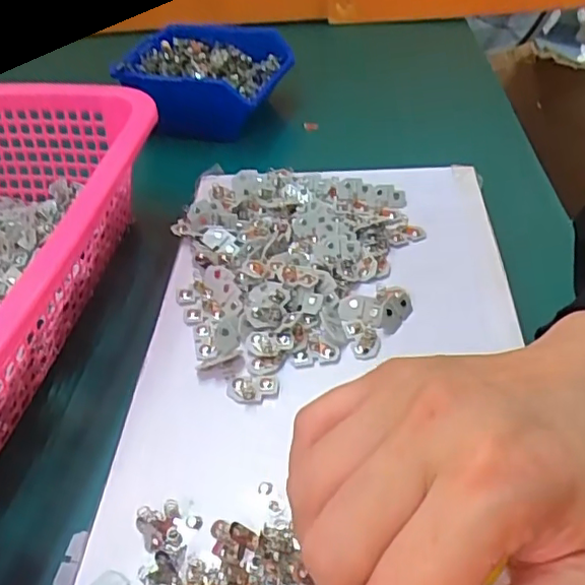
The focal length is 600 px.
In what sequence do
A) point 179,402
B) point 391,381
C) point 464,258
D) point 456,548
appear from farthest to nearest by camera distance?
point 464,258 → point 179,402 → point 391,381 → point 456,548

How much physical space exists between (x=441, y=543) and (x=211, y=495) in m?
0.152

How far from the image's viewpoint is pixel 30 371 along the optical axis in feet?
1.052

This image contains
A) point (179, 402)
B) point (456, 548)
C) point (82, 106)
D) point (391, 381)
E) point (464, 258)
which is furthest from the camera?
point (82, 106)

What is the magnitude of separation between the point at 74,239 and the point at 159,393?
0.113 m

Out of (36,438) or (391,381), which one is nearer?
(391,381)

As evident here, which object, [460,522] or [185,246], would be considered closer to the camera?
[460,522]

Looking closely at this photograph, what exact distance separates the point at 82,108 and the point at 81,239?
0.125 m

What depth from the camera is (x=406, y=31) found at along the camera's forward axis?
760 millimetres

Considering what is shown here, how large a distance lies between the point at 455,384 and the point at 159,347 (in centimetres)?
20.7

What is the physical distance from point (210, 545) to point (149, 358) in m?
0.113

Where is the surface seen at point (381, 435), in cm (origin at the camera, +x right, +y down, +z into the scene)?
(2.5, 4.0, 17.0)

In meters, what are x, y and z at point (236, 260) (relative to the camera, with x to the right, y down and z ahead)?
(-0.036, -0.020, 0.382)

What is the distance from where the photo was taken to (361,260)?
370 mm

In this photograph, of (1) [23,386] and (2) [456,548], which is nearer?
(2) [456,548]

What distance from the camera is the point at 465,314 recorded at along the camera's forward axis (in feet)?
1.116

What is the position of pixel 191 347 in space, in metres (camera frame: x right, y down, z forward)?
(-0.056, 0.031, 0.333)

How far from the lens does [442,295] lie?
0.351 m

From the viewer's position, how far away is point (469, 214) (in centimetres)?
40.0

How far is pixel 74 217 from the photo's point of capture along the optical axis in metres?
0.363

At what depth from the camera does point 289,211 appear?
0.407 meters

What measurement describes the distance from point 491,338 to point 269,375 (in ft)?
0.405

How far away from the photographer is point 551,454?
14.8 centimetres
